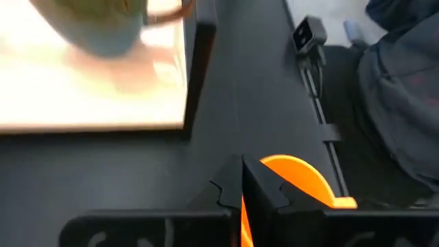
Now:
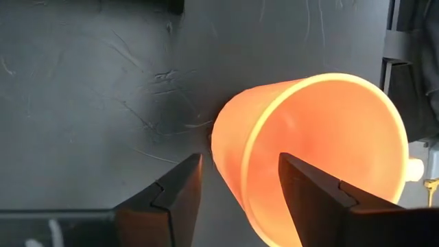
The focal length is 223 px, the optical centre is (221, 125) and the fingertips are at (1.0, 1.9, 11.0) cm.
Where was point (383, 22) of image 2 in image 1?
[315, 120]
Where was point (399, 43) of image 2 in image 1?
[331, 130]
